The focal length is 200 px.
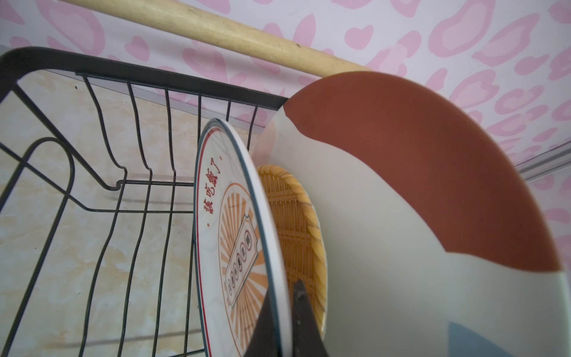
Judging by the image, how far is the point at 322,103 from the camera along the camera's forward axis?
156 millimetres

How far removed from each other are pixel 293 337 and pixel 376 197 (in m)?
0.086

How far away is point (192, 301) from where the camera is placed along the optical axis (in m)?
0.225

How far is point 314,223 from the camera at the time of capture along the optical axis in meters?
0.131

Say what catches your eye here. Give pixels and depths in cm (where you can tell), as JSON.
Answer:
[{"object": "woven-look plate", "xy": [296, 216], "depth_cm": 14.7}, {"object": "tall colour-blocked plate", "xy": [401, 185], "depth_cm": 10.9}, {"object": "orange sunburst plate", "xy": [222, 216], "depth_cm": 18.1}, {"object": "black wire dish rack", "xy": [123, 185]}]

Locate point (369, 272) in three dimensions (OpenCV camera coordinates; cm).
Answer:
(5.2, 5.3, 12.2)

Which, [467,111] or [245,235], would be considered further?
[467,111]

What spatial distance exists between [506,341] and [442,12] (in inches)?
13.28

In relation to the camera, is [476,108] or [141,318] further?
[476,108]

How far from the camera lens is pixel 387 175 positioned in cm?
11.5

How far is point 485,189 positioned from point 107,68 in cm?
24.0

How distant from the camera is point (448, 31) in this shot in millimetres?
273

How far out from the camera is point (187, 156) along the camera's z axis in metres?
0.305

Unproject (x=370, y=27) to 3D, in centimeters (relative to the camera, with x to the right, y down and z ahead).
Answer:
(11.9, -19.5, 27.3)

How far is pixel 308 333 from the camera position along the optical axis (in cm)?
6.2

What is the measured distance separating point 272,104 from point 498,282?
0.187 meters

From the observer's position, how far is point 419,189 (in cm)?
10.2

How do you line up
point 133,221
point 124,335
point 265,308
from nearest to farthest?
point 265,308 < point 124,335 < point 133,221
